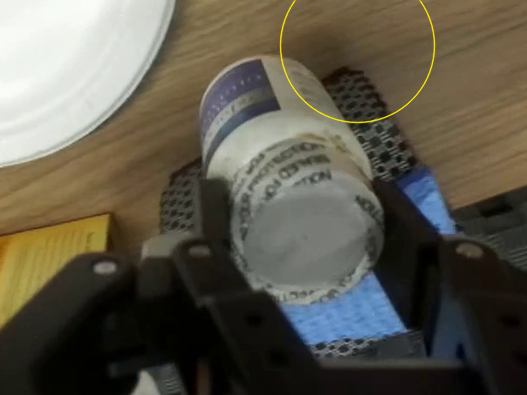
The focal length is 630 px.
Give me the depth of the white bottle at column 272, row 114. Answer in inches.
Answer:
6.6
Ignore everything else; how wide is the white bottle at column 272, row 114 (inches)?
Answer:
1.5
